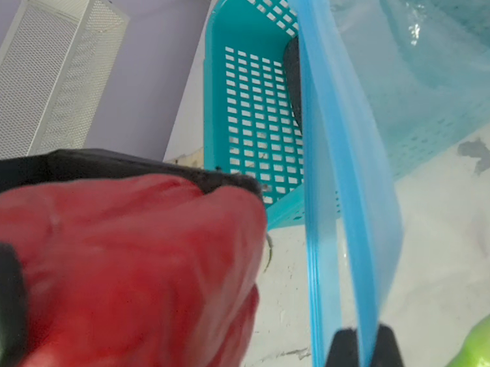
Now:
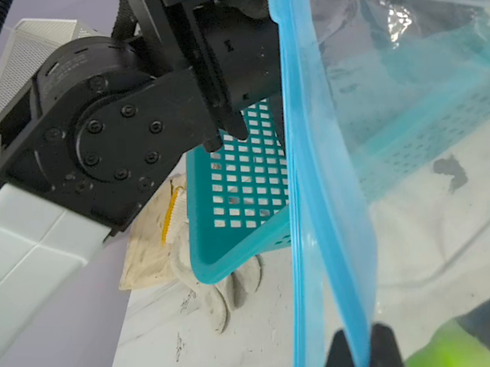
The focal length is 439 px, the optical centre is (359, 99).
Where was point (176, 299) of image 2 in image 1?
hidden
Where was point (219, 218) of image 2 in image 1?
hidden
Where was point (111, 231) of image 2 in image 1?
moved
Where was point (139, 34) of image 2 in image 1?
moved
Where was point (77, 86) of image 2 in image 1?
moved
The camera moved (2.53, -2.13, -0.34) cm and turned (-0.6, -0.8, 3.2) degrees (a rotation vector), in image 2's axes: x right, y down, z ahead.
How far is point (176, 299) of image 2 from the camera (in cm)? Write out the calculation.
In image 1: hidden, so can't triangulate
Depth ≈ 54.5 cm
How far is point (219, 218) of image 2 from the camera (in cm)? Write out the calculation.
In image 1: hidden, so can't triangulate
Depth ≈ 36.2 cm
